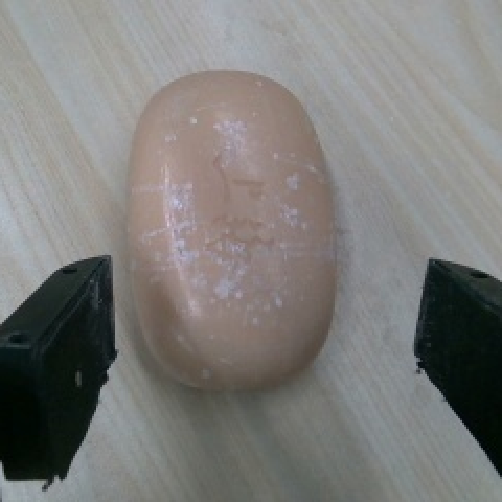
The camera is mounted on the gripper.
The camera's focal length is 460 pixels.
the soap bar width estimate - 0.06 m
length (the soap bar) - 0.09 m
